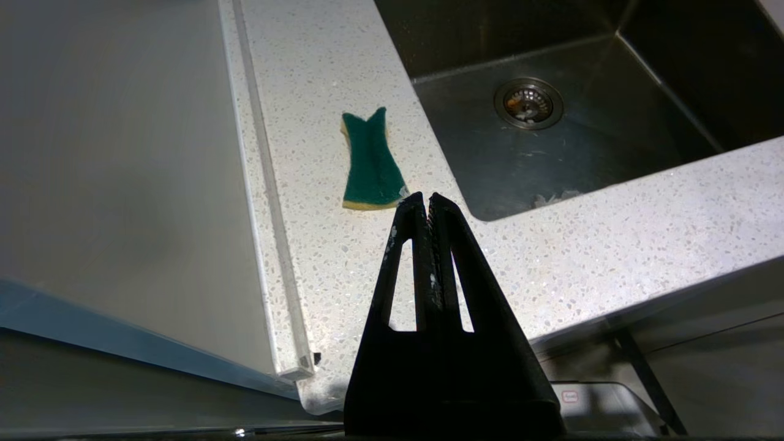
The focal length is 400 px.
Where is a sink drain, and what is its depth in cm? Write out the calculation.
Pixel: (529, 103)
Endpoints: (495, 103), (562, 103)
Size in the image = 562 - 495 = 67 px
Physical size ≈ 11.7 cm
Depth = focal length * physical size / size in the image = 400 * 11.7 / 67 = 69.9 cm
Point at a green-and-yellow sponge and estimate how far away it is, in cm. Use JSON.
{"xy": [376, 188], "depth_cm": 33.4}
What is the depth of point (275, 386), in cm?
25.2
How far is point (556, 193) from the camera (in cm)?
59.7
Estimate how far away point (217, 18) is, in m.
0.362
